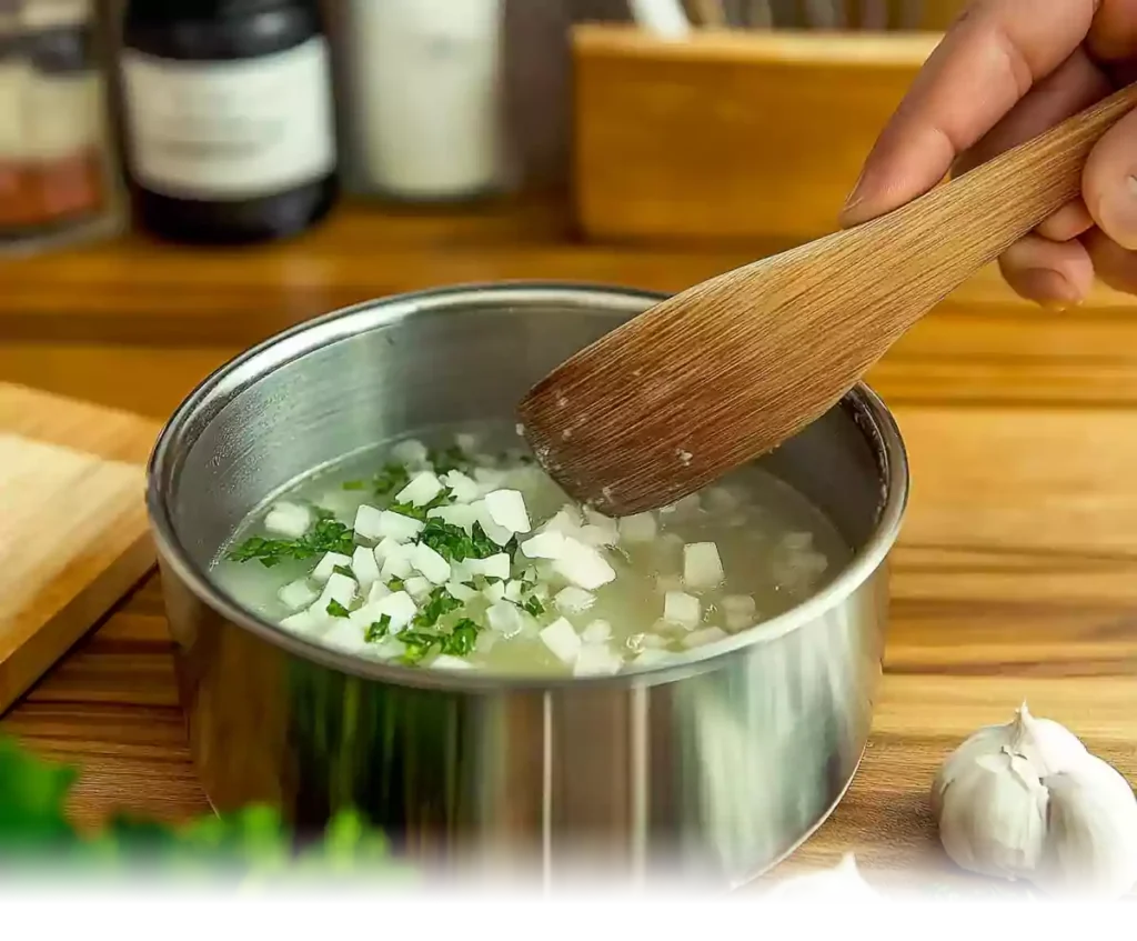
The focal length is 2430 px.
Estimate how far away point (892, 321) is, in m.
0.577
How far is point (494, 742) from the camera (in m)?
0.501
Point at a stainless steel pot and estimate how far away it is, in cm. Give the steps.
Position in the image: (512, 740)
Edges: (153, 467), (847, 786)
Size in pixels = √((847 - 153)² + (786 - 467)²) = 764 px
Physical size ≈ 16.5 cm
Depth = focal length × physical size / size in pixels = 2430 × 16.5 / 764 = 52.5 cm
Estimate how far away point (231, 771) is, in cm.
54.1
